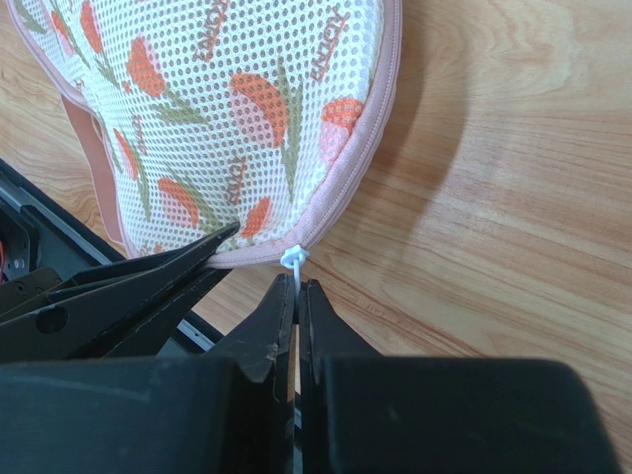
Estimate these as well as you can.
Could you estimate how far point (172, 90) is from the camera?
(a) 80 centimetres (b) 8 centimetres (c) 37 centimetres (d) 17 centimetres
d
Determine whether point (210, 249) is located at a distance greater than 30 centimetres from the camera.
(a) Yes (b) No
b
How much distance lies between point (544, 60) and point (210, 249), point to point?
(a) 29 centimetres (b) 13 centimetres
b
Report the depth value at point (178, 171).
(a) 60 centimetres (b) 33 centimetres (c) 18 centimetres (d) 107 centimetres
c
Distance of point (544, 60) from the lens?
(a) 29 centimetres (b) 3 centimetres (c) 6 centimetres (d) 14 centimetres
d
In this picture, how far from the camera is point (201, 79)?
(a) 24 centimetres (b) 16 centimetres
b
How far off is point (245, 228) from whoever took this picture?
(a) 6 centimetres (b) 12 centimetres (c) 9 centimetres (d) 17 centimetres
d
